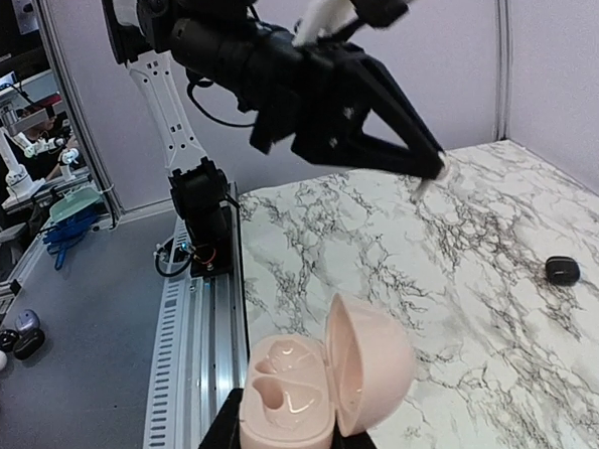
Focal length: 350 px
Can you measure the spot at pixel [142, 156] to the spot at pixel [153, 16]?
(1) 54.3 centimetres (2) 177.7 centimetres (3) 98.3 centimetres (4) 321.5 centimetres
1
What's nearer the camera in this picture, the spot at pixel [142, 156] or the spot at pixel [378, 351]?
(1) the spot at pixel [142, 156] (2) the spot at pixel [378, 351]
2
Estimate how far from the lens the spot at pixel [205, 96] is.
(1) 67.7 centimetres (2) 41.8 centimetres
1
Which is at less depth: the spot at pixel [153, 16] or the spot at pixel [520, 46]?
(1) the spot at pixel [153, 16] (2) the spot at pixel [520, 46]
1
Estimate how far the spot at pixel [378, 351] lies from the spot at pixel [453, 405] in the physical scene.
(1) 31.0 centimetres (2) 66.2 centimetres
1
